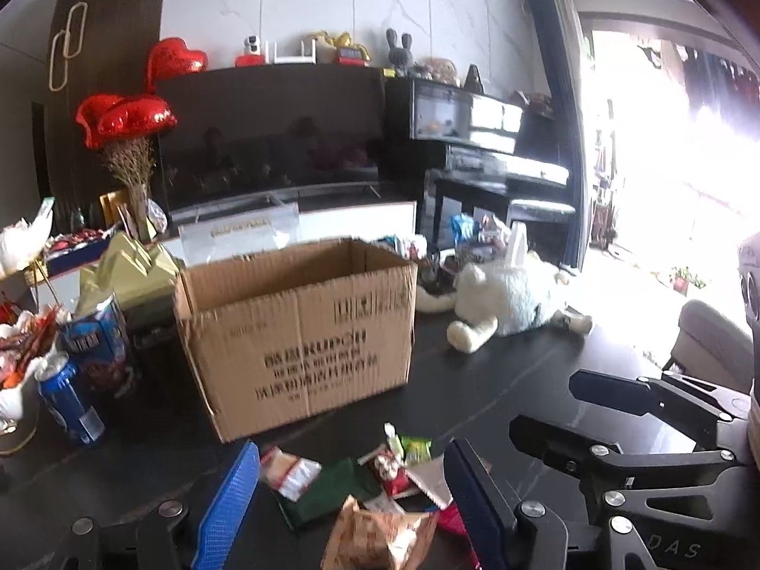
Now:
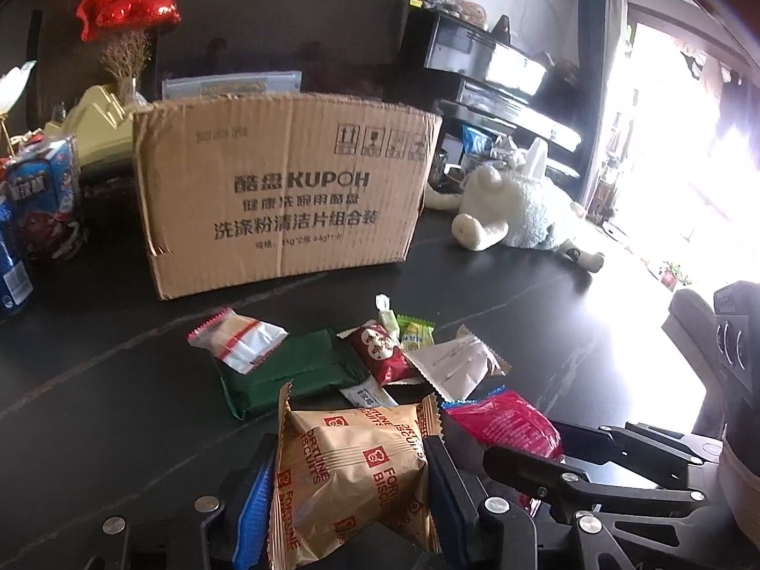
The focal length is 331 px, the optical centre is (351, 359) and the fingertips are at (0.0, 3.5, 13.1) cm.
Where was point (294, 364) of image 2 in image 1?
[328, 489]
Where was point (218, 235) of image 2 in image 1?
[259, 396]
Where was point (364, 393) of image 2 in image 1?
[379, 504]
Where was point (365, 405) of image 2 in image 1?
[380, 512]
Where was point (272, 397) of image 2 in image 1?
[315, 514]
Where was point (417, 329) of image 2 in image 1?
[416, 448]
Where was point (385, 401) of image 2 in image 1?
[394, 509]
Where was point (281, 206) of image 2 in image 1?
[302, 369]
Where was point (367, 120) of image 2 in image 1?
[356, 291]
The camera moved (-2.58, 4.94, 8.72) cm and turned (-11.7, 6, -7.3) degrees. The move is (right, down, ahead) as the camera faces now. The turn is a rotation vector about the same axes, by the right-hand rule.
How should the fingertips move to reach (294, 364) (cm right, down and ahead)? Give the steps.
Match in image 1: (328, 489)
Lens distortion: too large to triangulate
Estimated depth ≈ 20.6 cm
Right of the camera = (x - centre x) × depth / focal length = (294 - 351) × 20.6 / 331 = -3.5 cm
Down from the camera = (y - centre y) × depth / focal length = (364 - 359) × 20.6 / 331 = 0.3 cm
From the fingertips = (right, down, depth) - fingertips = (-3.5, 0.3, 20.6) - (0.0, 3.5, 13.1) = (-3.5, -3.2, 7.5) cm
Would closing now pinch that exact spot? no
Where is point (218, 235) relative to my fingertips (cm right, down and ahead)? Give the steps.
Match in image 1: (259, 396)
Lens distortion: too large to triangulate
Estimated depth ≈ 21.3 cm
Right of the camera ≈ -9.6 cm
Down from the camera ≈ -9.0 cm
From the fingertips = (right, down, depth) - fingertips = (-9.6, -9.0, 21.3) - (0.0, 3.5, 13.1) = (-9.6, -12.5, 8.2) cm
Would closing now pinch that exact spot? no
